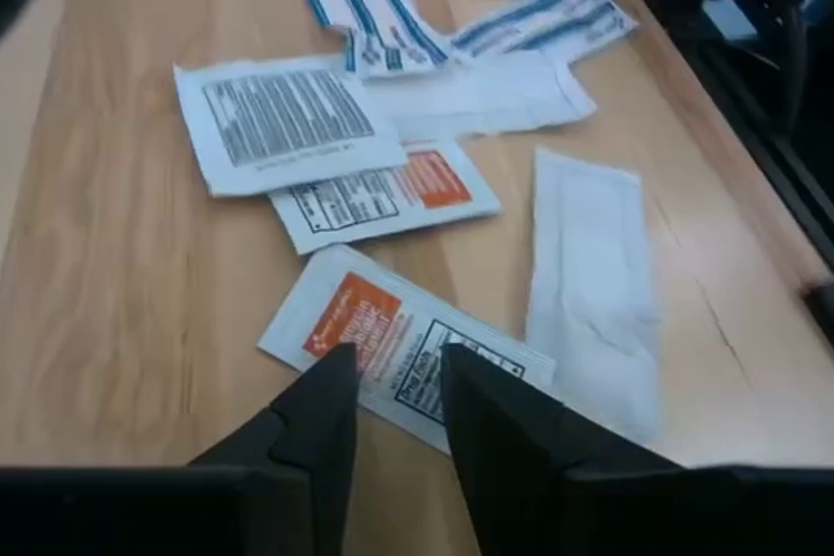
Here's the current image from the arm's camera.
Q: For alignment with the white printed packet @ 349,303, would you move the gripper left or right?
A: Left, that's it.
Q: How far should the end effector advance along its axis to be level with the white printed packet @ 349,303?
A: About 1.1 cm.
